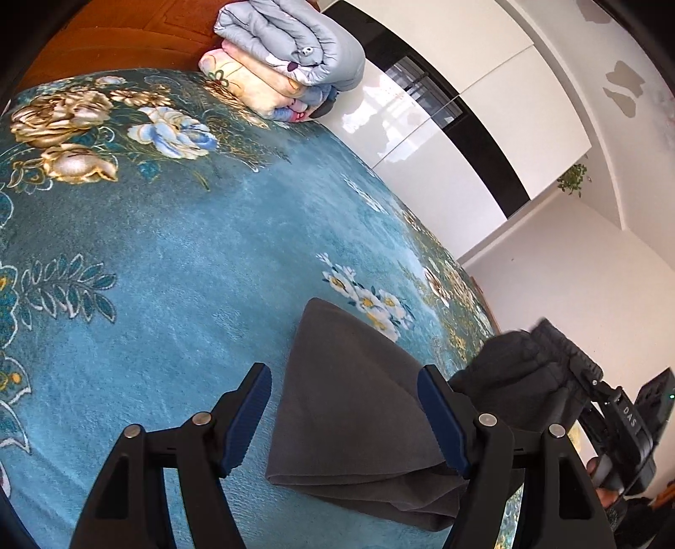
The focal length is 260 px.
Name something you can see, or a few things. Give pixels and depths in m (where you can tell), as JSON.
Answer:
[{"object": "orange wooden headboard", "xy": [126, 38]}, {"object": "black band", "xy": [443, 110]}, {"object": "teal floral plush bedspread", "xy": [168, 262], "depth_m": 0.197}]

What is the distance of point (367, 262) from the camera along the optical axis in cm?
52.0

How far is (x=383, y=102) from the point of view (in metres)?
1.264

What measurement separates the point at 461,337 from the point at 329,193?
539 mm

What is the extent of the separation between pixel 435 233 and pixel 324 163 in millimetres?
1314

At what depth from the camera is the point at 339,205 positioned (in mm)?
610

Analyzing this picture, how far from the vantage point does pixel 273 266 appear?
0.308 m

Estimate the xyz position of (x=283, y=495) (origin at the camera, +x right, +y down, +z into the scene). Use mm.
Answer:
(-43, 147, 147)

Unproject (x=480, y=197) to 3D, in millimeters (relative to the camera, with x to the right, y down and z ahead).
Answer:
(1024, -734, 1613)

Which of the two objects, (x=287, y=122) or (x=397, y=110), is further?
(x=397, y=110)

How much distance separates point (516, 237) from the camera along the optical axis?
2777 mm

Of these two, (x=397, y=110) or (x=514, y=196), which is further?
(x=514, y=196)

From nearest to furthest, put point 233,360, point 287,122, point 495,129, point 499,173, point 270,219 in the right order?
point 233,360 → point 270,219 → point 287,122 → point 495,129 → point 499,173

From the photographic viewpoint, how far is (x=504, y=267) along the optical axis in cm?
275.3

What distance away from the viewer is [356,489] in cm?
16.5

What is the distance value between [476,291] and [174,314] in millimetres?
1693

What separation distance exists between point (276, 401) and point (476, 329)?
0.897m

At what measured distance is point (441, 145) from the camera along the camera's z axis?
4.638ft
